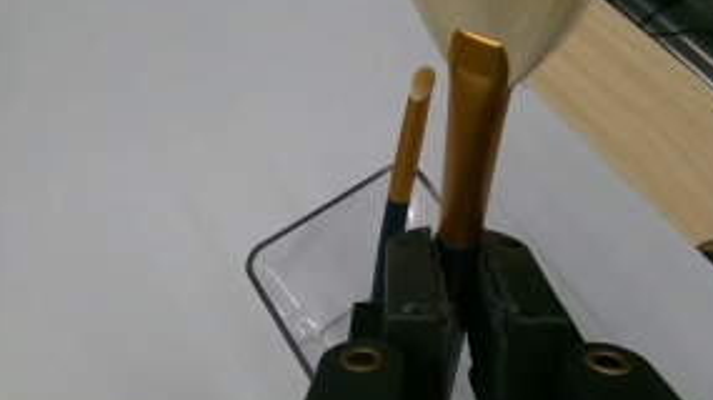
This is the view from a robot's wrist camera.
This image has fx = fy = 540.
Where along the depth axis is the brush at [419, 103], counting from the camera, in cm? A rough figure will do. 15 cm from the camera.
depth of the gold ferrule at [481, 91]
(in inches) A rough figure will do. It's 3 in away.
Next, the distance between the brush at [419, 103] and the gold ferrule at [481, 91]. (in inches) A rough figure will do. It comes to 3 in.
